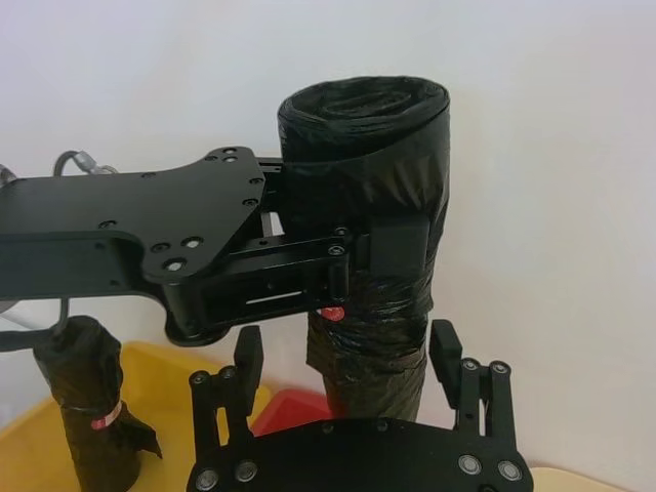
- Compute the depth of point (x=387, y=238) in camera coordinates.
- 11.9 centimetres
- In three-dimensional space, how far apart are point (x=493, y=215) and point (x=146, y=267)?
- 21.5 centimetres
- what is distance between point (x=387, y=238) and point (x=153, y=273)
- 6.5 centimetres
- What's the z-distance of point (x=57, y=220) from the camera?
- 12.2 centimetres
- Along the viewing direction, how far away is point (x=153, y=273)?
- 10.0 centimetres
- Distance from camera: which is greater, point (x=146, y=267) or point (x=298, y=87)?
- Point (x=298, y=87)
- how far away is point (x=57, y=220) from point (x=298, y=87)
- 19.6 centimetres
